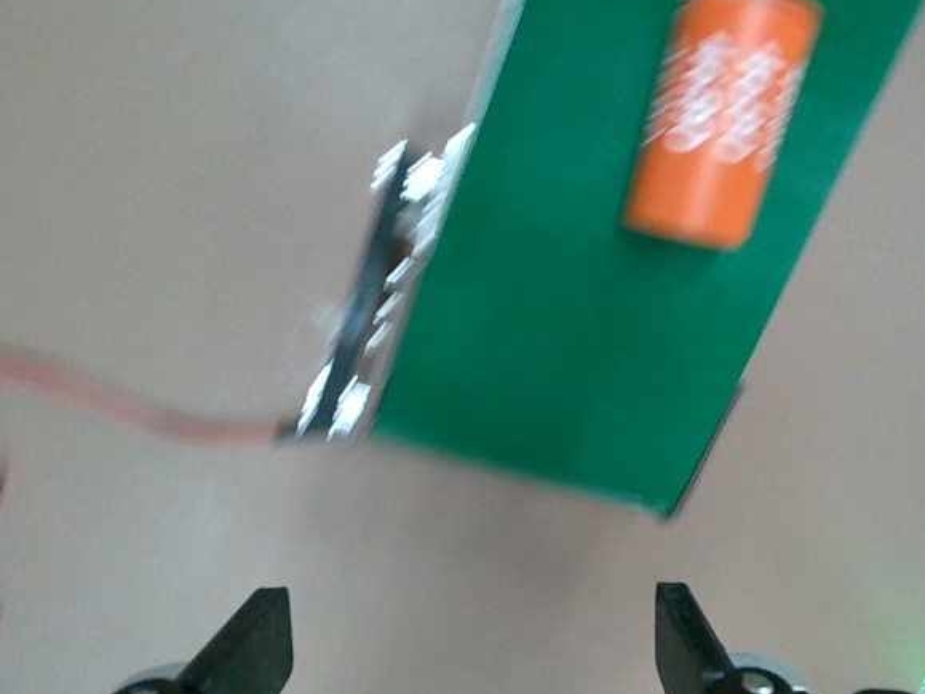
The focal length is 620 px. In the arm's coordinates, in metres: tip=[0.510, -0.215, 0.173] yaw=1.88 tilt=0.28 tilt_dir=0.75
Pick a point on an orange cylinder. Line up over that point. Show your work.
Orange cylinder: pixel (740, 47)
Going straight down, the gripper lands at: (460, 423)
Offset right in the picture ≈ 0.103 m
Offset up in the picture ≈ 0.145 m
Picture right, in the arm's axes = (cos(yaw), sin(yaw)) = (cos(1.88), sin(1.88)) = (-0.304, 0.953)
Picture up, in the arm's axes = (-sin(yaw), cos(yaw)) = (-0.953, -0.304)
Move = offset right × picture right + offset up × picture up = 0.103 × (-0.304, 0.953) + 0.145 × (-0.953, -0.304) = (-0.169, 0.054) m
New position = tip + move = (0.510, -0.215) + (-0.169, 0.054) = (0.341, -0.161) m
Distance to move = √((-0.169)² + 0.054²) = 0.177 m
Lined up to begin with (within 0.02 m)? 0.177 ≥ 0.02, so no
